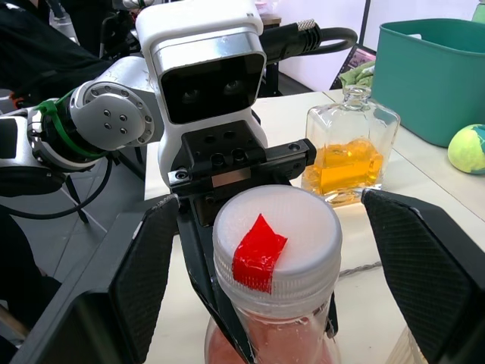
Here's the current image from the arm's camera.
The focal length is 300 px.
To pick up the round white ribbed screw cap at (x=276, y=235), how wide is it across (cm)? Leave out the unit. 3.5
